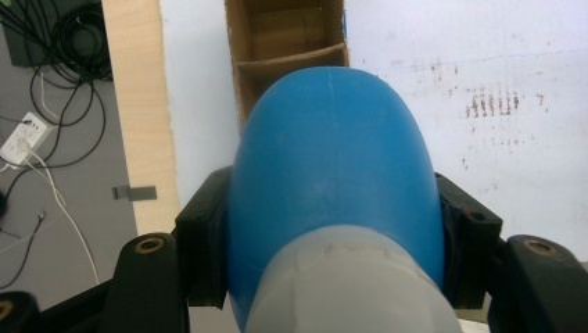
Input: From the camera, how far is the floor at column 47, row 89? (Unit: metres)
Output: 1.123 metres.
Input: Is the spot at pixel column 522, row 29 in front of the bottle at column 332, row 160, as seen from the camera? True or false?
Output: False.
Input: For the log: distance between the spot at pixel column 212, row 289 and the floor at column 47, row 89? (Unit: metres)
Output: 1.420 metres.
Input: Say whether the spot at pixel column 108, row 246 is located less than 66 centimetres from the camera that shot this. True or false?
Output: False.
